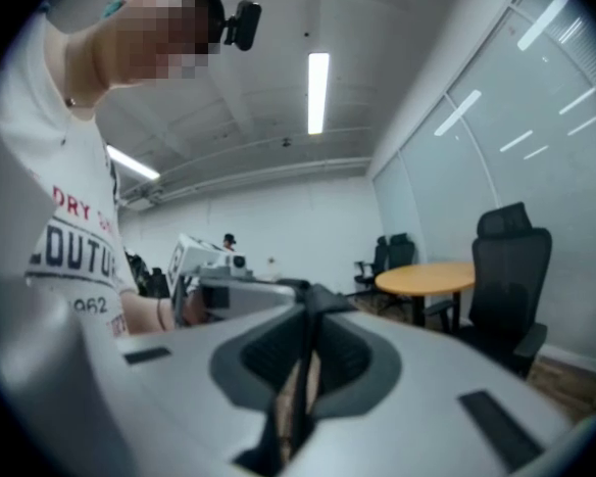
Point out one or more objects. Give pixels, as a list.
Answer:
- chair [508,280]
- strap [301,377]

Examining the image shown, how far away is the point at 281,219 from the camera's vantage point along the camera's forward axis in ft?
10.032

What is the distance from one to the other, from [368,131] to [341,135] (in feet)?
1.842

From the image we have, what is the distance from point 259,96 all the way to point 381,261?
3552 millimetres

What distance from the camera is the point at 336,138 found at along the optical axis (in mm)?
2746

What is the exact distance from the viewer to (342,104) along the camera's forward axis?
210.8cm

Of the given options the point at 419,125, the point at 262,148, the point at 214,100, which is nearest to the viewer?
the point at 419,125

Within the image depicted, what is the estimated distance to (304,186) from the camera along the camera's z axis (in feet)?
10.091

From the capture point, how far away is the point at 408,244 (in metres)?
1.868

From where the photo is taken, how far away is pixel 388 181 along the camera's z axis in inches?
87.10

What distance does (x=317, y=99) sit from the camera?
137.4 centimetres

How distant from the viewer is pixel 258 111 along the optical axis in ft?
7.446

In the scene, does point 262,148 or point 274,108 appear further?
point 262,148

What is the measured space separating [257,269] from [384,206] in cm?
268.9

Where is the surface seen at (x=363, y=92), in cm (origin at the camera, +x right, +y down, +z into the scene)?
(106.6, -244.0, 181.4)

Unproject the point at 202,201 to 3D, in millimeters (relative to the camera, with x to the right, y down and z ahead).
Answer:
(-2264, -844, 3292)

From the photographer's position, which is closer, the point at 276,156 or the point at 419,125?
the point at 419,125

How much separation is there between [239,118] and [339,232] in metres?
2.810
